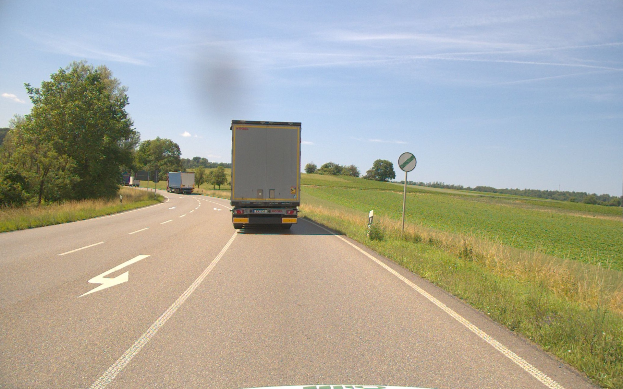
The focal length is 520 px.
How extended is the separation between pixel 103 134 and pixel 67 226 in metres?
35.1

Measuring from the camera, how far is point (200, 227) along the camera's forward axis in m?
22.4

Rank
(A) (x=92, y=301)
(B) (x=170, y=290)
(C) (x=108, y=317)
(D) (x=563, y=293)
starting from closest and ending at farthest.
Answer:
(C) (x=108, y=317) → (A) (x=92, y=301) → (B) (x=170, y=290) → (D) (x=563, y=293)

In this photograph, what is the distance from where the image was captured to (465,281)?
8827mm

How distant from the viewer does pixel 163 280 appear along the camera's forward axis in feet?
29.5

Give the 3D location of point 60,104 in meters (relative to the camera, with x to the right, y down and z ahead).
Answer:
(-24.42, -7.91, 49.97)

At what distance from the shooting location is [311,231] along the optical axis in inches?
824

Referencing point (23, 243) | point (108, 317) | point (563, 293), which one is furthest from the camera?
point (23, 243)

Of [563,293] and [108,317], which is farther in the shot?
[563,293]

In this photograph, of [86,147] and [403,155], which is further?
[86,147]

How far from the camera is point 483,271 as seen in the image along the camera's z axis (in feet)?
34.0

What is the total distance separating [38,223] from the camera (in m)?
20.7

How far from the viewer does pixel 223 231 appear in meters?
19.9

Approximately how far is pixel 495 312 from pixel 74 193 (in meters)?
48.3

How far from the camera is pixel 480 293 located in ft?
27.1

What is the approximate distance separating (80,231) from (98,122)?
36623 mm

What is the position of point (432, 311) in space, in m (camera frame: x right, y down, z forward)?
(1.54, 1.52, 6.94)

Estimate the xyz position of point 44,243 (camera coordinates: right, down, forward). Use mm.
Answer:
(-7517, 1385, 14476)

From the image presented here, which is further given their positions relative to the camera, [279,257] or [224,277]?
[279,257]

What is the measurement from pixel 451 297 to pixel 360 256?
198 inches

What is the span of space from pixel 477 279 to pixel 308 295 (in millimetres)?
3270

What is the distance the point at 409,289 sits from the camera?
27.6 ft

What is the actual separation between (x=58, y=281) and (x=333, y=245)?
833 cm
